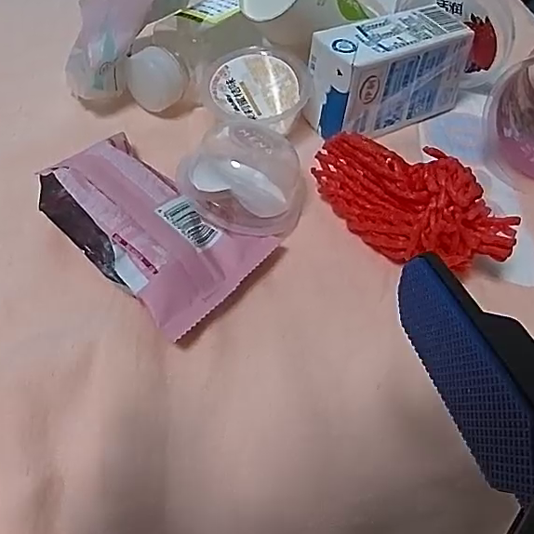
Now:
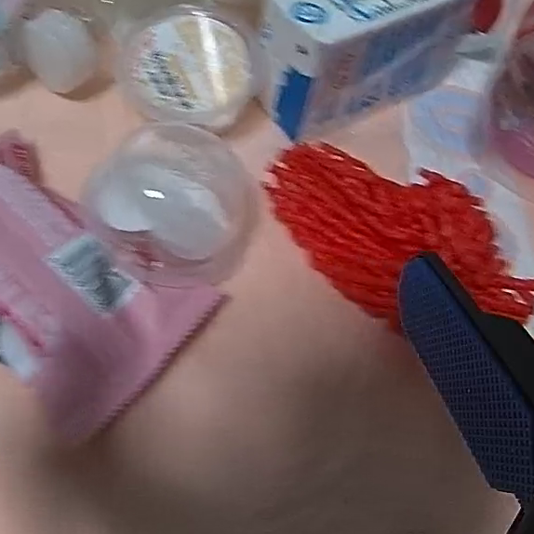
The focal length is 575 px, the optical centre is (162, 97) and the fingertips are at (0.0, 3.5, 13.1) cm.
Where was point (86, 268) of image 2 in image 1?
[184, 217]
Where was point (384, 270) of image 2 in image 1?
[403, 222]
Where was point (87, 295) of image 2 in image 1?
[185, 234]
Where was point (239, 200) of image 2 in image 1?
[293, 182]
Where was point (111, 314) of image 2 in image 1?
[201, 250]
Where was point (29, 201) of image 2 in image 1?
[140, 173]
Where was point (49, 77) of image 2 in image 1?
[146, 99]
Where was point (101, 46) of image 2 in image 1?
[188, 77]
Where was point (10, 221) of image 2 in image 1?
[127, 185]
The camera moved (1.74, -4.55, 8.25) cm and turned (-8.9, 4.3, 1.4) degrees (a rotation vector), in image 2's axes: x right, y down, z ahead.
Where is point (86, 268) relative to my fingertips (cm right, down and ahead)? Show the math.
Match in image 1: (184, 217)
Lens distortion: small
Corrected for the turn = (184, 217) rotated by (8.9, -4.3, -1.4) degrees = (143, 126)
Shift in y = 126 − 268 = -142 px
Pixels from centre = 126 − 97 = 29 px
Depth = (focal length × move down − pixels from centre × move ahead) ÷ shift = (575 × (-4.55) − 29 × 8.25) ÷ (-142) = (-2616.25 − 239.25) ÷ (-142) = -2855.5 ÷ (-142) = 20.1 cm
Right of the camera ≈ -2.7 cm
Down from the camera ≈ 6.2 cm
Offset = (right, down, depth) − fingertips = (-2.7, 6.2, 20.1) − (0.0, 3.5, 13.1) = (-2.7, 2.7, 7.0) cm
Would the fingertips close on that exact spot? no
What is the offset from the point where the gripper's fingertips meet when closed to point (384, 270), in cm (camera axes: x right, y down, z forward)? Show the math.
Match in image 1: (403, 222)
Lens distortion: large, but it has little effect on this depth
Corrected for the turn = (403, 222) rotated by (8.9, -4.3, -1.4) degrees = (351, 124)
Shift in y = 124 − 270 = -146 px
Pixels from centre = 124 − 97 = 27 px
Depth = (focal length × move down − pixels from centre × move ahead) ÷ shift = (575 × (-4.55) − 27 × 8.25) ÷ (-146) = (-2616.25 − 222.75) ÷ (-146) = -2839 ÷ (-146) = 19.4 cm
Right of the camera ≈ 8.2 cm
Down from the camera ≈ 6.4 cm
Offset = (right, down, depth) − fingertips = (8.2, 6.4, 19.4) − (0.0, 3.5, 13.1) = (8.2, 2.9, 6.3) cm
Would the fingertips close on that exact spot? no
